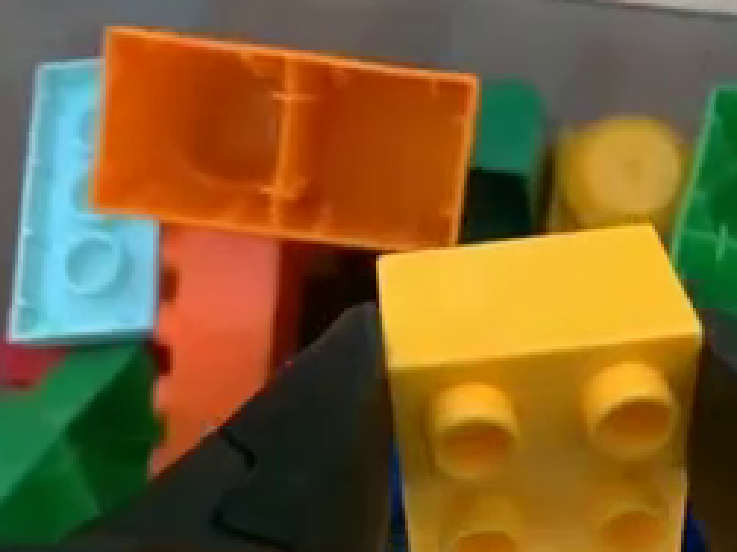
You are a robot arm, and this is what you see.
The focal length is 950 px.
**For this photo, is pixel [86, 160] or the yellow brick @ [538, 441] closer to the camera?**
Looks like the yellow brick @ [538, 441].

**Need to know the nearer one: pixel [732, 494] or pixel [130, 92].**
That's pixel [732, 494].

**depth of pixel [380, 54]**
Depth: 19.5 cm.

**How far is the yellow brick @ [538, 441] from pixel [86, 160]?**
It's about 14.0 cm.

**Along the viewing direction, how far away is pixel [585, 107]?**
Looks like 18.6 cm.

